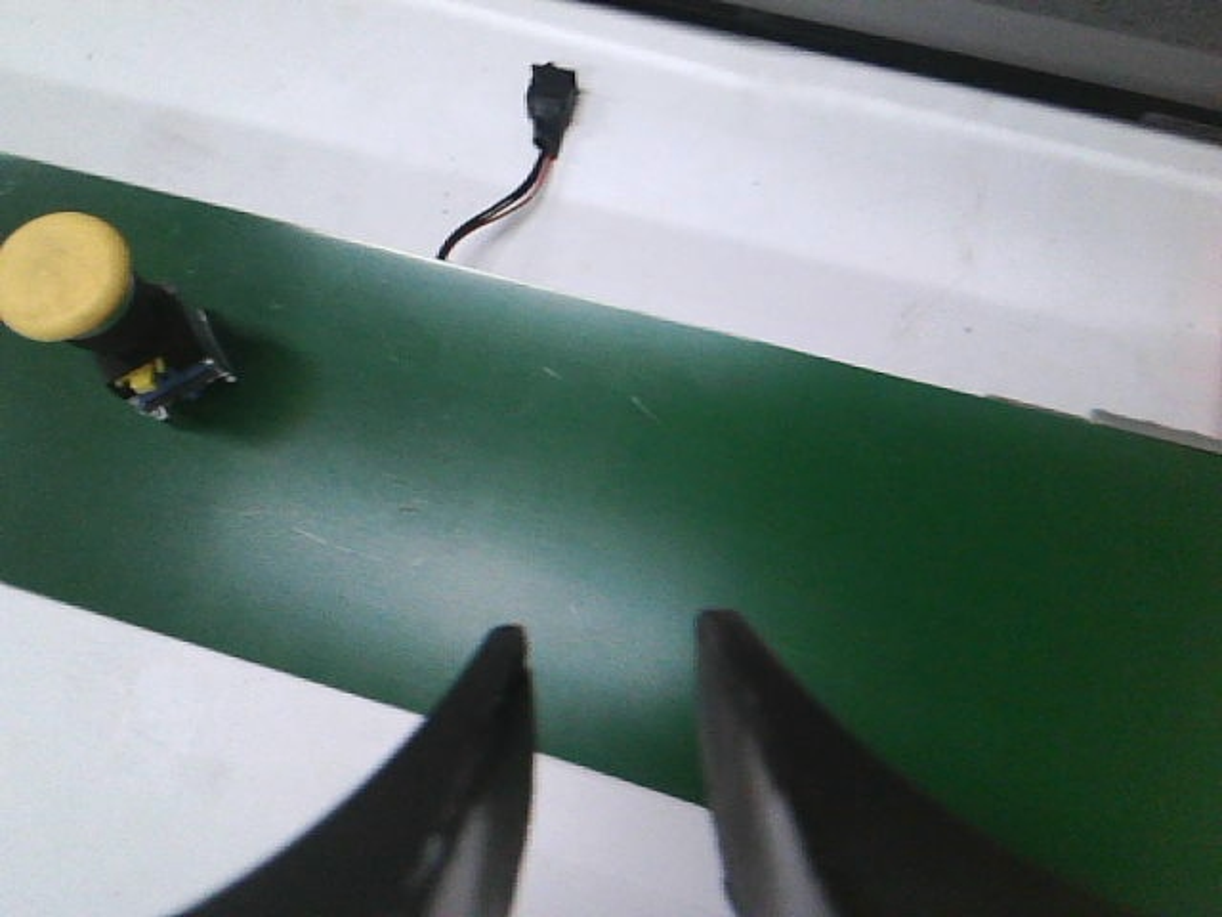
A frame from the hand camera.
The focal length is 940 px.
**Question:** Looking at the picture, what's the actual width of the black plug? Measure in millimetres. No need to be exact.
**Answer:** 20mm

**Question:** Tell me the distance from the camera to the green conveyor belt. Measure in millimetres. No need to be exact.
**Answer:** 311mm

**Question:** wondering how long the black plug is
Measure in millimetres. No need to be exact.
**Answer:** 37mm

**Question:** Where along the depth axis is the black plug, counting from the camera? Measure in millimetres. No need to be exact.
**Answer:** 415mm

